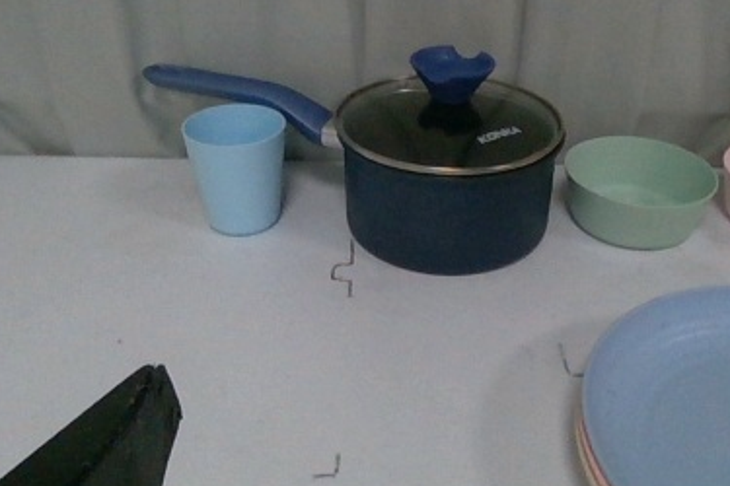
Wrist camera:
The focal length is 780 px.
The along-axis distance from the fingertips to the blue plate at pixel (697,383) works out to 26.1 cm.
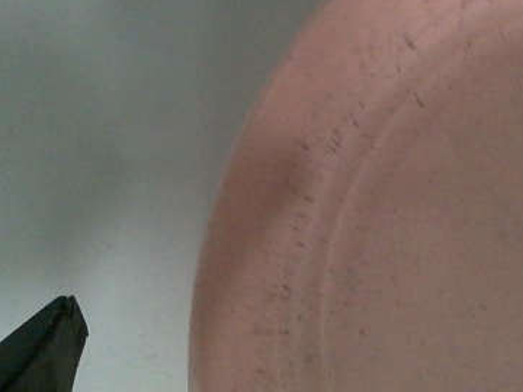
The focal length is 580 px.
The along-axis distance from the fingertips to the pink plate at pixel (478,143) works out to 5.6 cm.
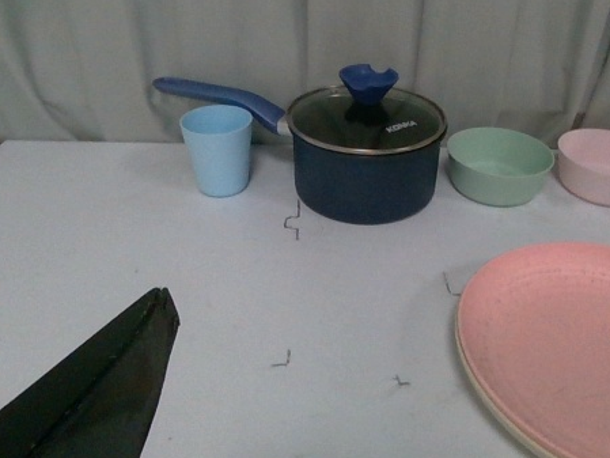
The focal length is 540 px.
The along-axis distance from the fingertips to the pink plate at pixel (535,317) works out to 24.4 cm.
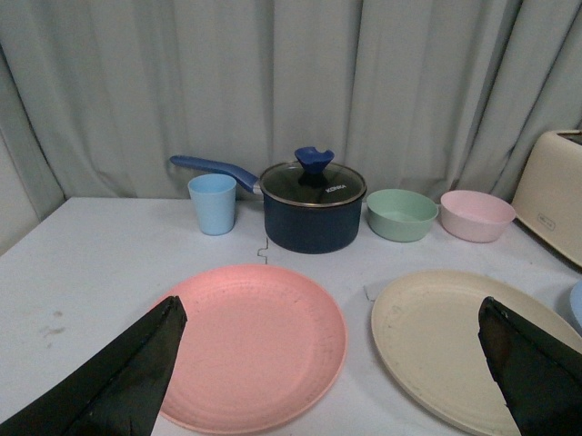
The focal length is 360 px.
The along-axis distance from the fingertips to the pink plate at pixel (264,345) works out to 20.8 cm.
